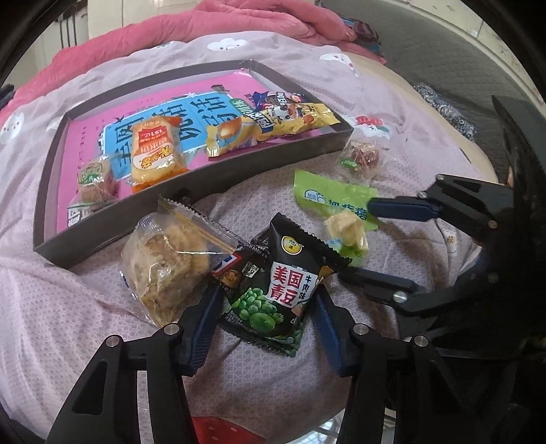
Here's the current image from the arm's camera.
Input: From where this photo was taken, how far away is the spot at pixel (91, 282) in centimeters? Return JSON.
Output: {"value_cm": 10.2}
Input: What's the z-distance of the spot at pixel (291, 310) from the camera in centimeters? Return JSON.
Output: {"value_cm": 9.8}
Input: Estimate depth: the spot at pixel (162, 240). I need it in centimeters. Return JSON.
Output: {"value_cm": 9.8}
Input: Give me the range from the camera to the spot at pixel (374, 207). I need it in centimeters. Return JSON.
Output: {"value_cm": 15.5}
Input: In this image, is the spot at pixel (303, 157) over 9 cm away from the camera? Return JSON.
Output: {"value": true}
